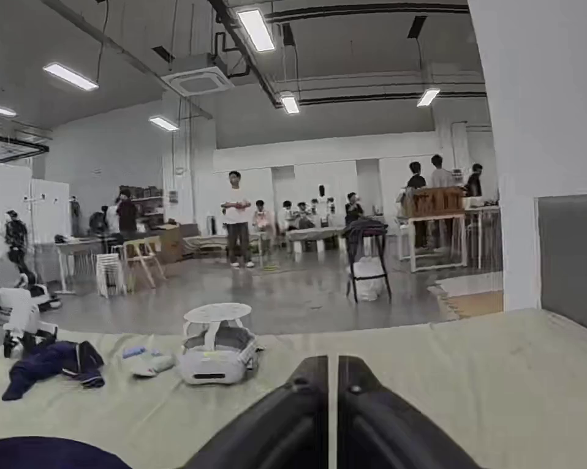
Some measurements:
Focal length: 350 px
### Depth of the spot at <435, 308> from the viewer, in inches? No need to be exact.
Around 107 in

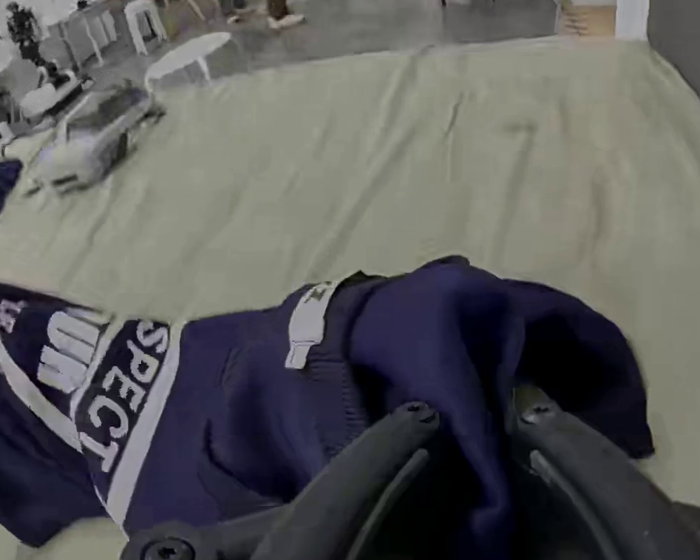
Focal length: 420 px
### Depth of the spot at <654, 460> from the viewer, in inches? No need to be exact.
Around 8 in

